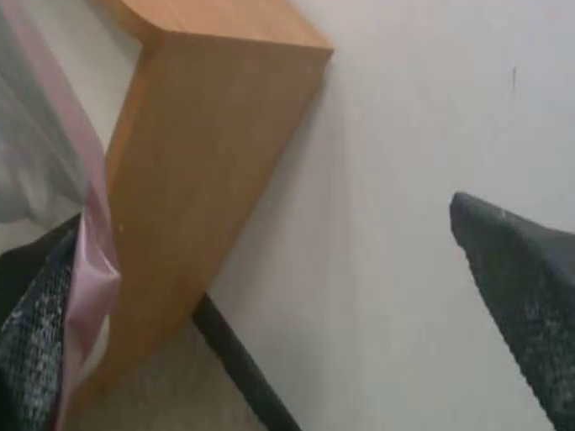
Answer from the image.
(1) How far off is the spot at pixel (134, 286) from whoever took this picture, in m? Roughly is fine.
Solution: That's 0.46 metres.
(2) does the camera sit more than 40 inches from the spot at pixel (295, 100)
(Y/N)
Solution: N
